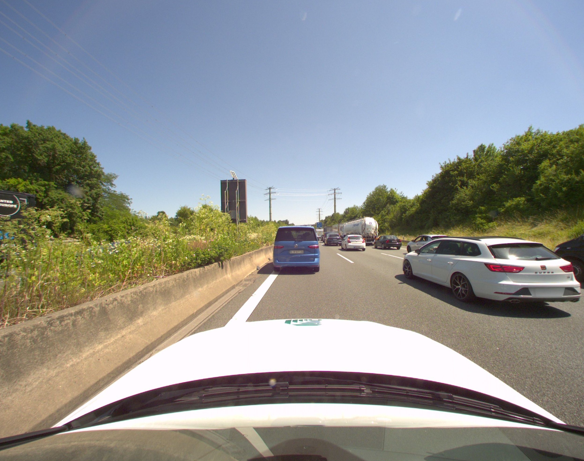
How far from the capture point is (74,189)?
44479 mm

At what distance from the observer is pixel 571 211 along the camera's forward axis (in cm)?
1701

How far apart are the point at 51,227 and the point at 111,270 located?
5.61 feet

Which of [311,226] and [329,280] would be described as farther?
[311,226]

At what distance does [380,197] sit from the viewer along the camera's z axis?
204 ft

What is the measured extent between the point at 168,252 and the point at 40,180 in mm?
46345

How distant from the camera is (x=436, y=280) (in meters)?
5.83

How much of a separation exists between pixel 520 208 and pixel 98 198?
66.6 metres

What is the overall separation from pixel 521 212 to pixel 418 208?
20.1 meters

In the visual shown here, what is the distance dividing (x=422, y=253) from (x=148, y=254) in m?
6.87

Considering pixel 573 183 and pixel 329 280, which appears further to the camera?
pixel 573 183

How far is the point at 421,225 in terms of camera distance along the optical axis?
122 ft

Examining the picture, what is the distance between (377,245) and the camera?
79.4 ft

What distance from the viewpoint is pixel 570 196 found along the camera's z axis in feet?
57.9

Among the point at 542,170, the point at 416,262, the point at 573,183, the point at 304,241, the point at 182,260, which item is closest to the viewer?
the point at 182,260

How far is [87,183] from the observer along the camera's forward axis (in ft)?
147

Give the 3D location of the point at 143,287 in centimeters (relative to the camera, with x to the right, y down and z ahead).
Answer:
(-218, 83, 343)

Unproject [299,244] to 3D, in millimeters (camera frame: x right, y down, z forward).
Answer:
(308, 524, 8643)

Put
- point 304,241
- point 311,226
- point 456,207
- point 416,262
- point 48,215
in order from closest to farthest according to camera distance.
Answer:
point 48,215 → point 416,262 → point 304,241 → point 311,226 → point 456,207

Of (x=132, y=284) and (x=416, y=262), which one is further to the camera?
(x=416, y=262)

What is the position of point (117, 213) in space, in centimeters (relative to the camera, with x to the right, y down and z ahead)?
(-3628, -354, 4889)

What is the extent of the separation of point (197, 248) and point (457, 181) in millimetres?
36925

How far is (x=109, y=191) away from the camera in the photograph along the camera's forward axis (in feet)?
196
